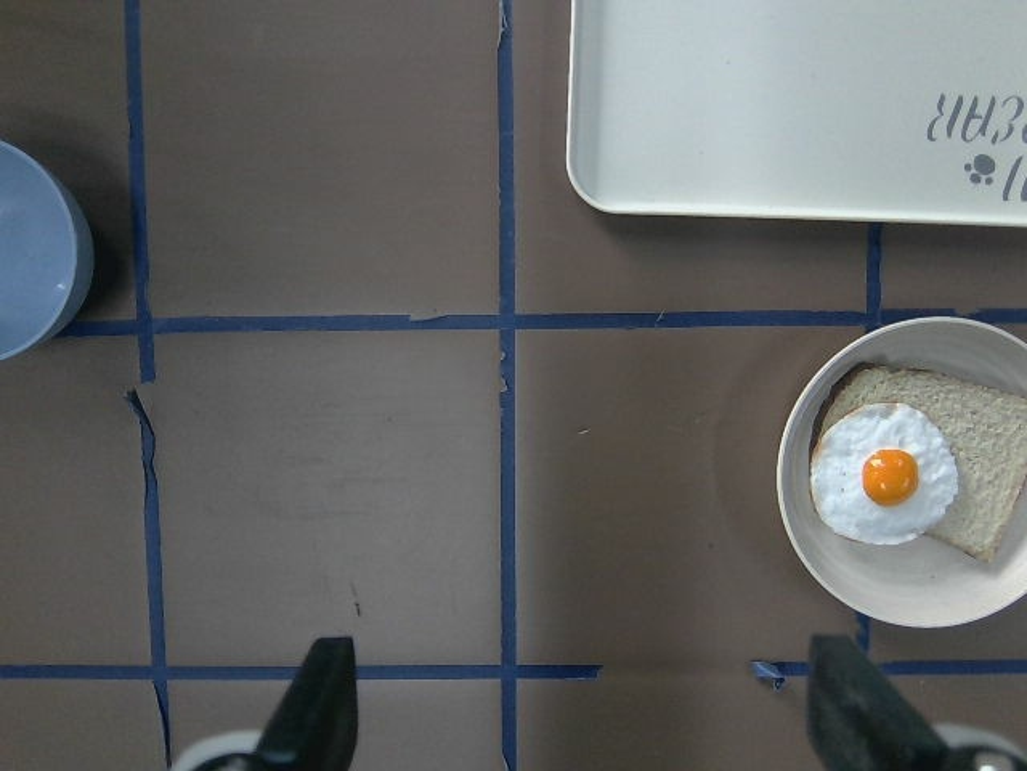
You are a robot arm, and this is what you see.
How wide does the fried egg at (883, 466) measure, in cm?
9.2 cm
